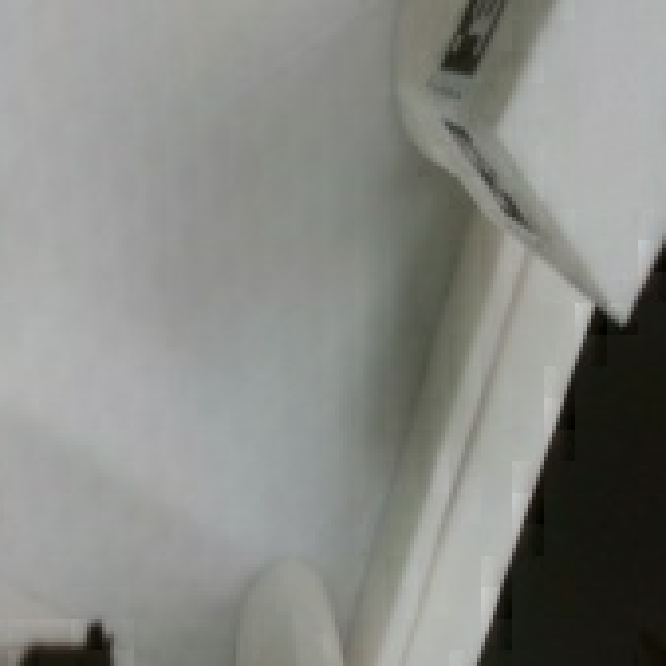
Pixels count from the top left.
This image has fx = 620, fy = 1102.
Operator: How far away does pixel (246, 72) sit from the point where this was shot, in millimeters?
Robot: Roughly 175 mm
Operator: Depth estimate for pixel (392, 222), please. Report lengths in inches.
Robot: Roughly 7.4 in
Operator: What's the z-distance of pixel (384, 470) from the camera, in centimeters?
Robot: Roughly 19.9 cm
